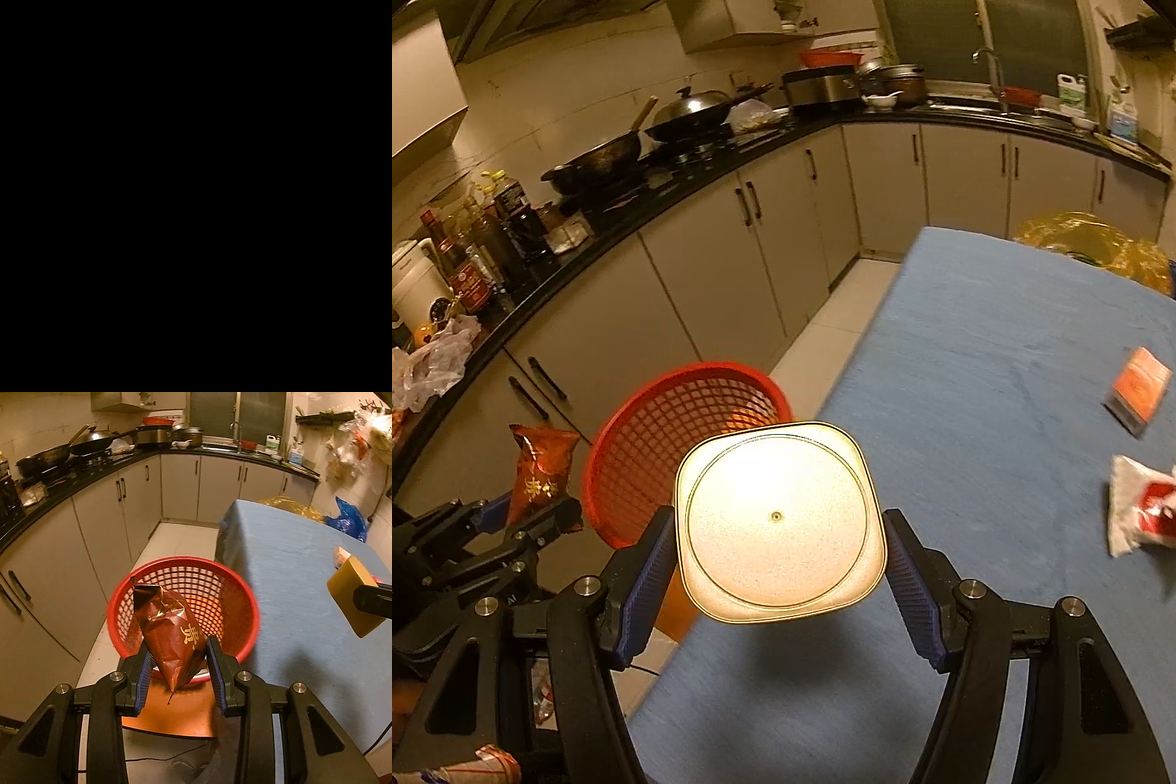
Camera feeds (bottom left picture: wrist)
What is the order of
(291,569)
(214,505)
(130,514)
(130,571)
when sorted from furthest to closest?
(214,505) → (130,571) → (130,514) → (291,569)

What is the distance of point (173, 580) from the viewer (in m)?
0.332

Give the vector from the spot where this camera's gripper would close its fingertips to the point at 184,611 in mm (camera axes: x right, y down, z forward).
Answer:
(4, -24, -24)

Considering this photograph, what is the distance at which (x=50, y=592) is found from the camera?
20.39 inches

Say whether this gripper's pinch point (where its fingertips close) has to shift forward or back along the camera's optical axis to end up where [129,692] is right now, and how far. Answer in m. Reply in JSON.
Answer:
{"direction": "back", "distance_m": 0.062}

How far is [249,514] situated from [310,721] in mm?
515

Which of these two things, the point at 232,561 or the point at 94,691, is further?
the point at 232,561

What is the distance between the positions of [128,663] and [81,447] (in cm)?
126.8

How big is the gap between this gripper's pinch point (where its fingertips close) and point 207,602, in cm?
21.7

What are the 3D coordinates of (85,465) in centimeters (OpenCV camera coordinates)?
(-57.8, -67.5, 70.2)

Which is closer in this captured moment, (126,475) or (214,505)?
(126,475)

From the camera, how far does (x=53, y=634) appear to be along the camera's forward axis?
0.543m

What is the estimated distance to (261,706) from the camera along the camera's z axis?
0.192 feet

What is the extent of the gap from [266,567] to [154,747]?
2.765 feet

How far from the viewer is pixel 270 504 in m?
1.007

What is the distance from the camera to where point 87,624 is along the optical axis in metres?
0.808

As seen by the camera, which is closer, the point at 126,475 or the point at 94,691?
the point at 94,691

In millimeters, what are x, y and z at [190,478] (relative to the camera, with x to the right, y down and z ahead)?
(-35, -979, 1456)

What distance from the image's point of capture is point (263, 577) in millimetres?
306

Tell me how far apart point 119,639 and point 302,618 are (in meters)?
0.263

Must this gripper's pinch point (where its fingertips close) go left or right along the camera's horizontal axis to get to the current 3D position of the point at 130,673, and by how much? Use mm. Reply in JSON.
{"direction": "left", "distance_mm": 20}

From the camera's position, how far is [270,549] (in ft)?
1.210

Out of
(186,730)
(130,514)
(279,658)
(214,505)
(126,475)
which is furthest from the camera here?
(214,505)

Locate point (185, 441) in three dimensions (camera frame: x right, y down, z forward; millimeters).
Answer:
(-62, -1344, 1314)

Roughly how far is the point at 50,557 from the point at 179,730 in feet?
2.117

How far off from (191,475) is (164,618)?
167.6 cm

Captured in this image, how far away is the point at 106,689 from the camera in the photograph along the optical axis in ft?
0.208
